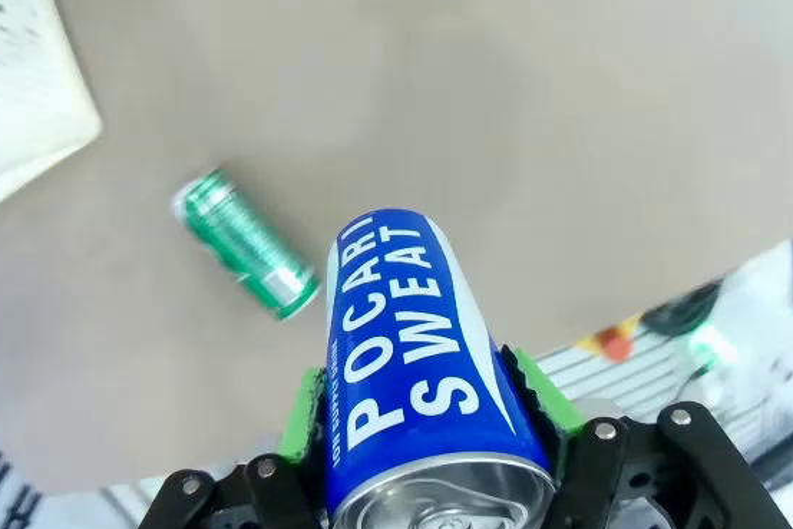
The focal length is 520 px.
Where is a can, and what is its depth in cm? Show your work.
Position in the image: (210, 204)
Opposite edges: (189, 184), (305, 305)
Size in pixels = √((305 − 189)² + (305 − 184)²) = 168 px
Physical size ≈ 13.4 cm
Distance from the camera = focal length × physical size / size in pixels = 520 × 13.4 / 168 = 41.5 cm
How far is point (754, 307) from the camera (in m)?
0.58
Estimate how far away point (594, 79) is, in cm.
41.5
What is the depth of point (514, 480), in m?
0.09
